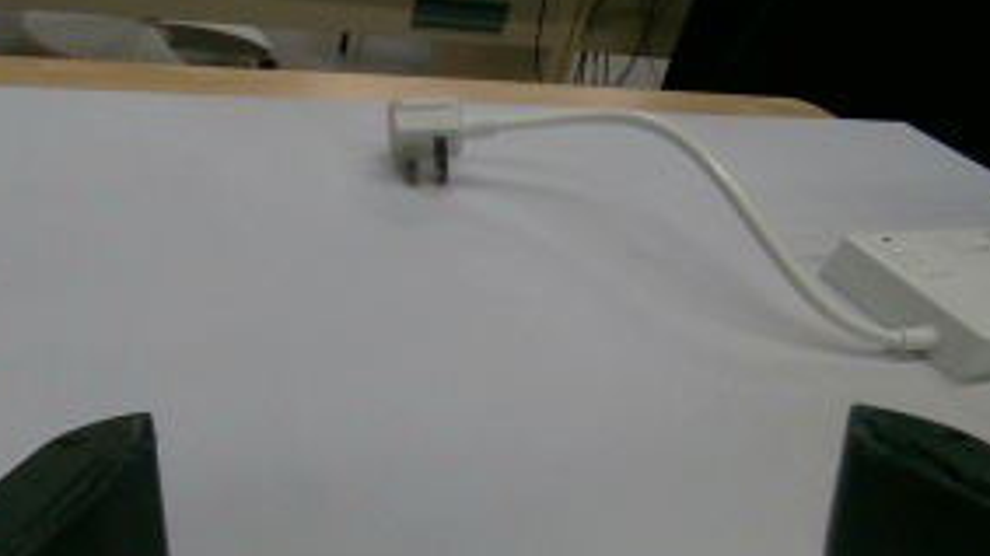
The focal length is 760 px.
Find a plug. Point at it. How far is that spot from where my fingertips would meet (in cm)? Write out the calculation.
Where the fingertips would meet: at (485, 442), depth ≈ 11.2 cm
Plug: at (425, 117), depth ≈ 35.8 cm
Ahead = object depth − fingertip depth = 35.8 − 11.2 = 24.6 cm
Right of the fingertips ≈ -0.5 cm
Down from the fingertips ≈ -13.9 cm
Straight-line distance = √(ahead² + right² + down²) = √(24.6² + (-0.5)² + (-13.9)²) = 28.3 cm
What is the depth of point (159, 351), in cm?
24.2
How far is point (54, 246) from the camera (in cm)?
27.2
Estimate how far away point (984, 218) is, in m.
0.513
